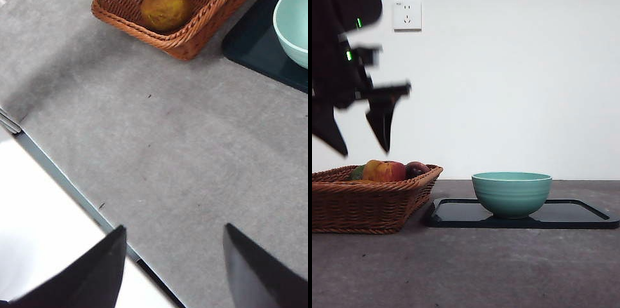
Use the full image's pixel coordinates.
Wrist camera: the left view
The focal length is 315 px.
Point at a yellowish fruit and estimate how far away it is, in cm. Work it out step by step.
Pixel: (166, 9)
Opposite edges: (142, 11), (191, 11)
Span in the image = 191 - 142 = 49 px
True span ≈ 6.9 cm
Depth = focal length × true span / span in the image = 315 × 6.9 / 49 = 44.4 cm
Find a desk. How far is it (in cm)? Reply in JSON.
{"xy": [189, 153], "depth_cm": 36.5}
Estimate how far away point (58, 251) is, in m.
0.366
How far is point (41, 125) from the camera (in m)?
0.471
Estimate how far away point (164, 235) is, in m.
0.332
